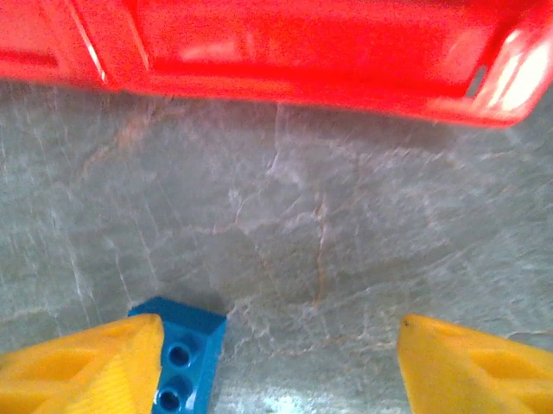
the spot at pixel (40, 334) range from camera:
148 millimeters
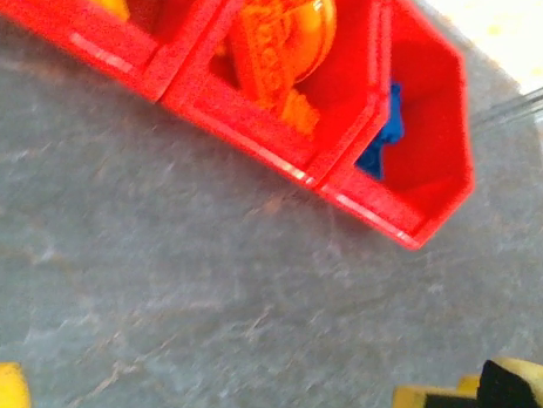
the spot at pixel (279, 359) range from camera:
296 millimeters
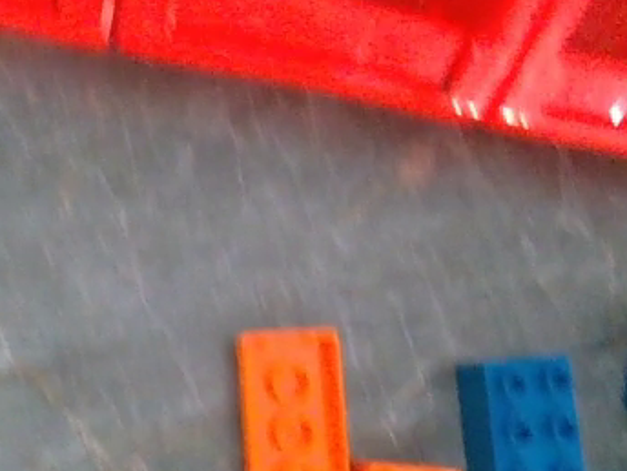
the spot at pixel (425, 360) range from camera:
257 millimeters
